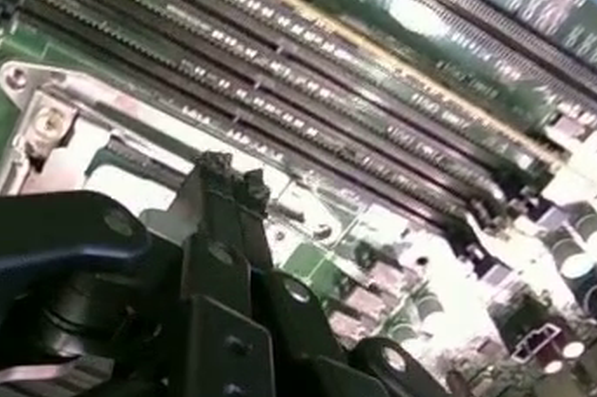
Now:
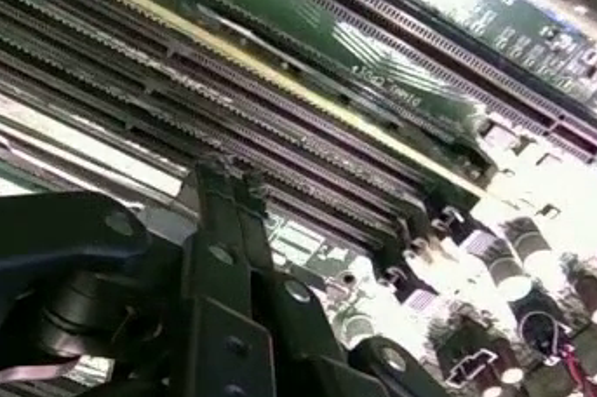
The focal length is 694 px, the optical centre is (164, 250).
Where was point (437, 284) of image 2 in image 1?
[511, 261]
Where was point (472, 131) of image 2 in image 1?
[542, 121]
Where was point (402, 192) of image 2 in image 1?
[478, 177]
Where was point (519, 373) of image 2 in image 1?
[580, 347]
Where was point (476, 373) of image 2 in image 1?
[539, 347]
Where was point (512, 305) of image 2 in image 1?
[574, 282]
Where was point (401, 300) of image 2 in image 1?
[479, 276]
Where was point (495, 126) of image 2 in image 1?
[562, 116]
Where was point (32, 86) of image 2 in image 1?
[150, 81]
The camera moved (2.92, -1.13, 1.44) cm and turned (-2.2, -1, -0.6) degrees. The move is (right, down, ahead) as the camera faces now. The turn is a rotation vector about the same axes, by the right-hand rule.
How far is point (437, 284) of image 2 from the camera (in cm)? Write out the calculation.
Match in image 1: (511, 261)
Lens distortion: small
Without the rotation = (511, 261) rotated by (2.2, 1, 0.6) degrees = (526, 238)
Disparity in x = 526 − 437 = 89 px
Pixels from centre = 526 − 164 = 362 px
Depth = (focal length × move right − pixels from centre × move ahead) ÷ disparity = (694 × 2.92 − 362 × 1.44) ÷ 89 = (2026.48 − 521.28) ÷ 89 = 1505.2 ÷ 89 = 16.9 cm
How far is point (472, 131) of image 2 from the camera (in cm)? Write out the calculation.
Match in image 1: (542, 121)
Lens distortion: small
Without the rotation = (542, 121) rotated by (2.2, 1, 0.6) degrees = (562, 96)
Disparity in x = 562 − 472 = 90 px
Pixels from centre = 562 − 164 = 398 px
Depth = (focal length × move right − pixels from centre × move ahead) ÷ disparity = (694 × 2.92 − 398 × 1.44) ÷ 90 = (2026.48 − 573.12) ÷ 90 = 1453.36 ÷ 90 = 16.1 cm
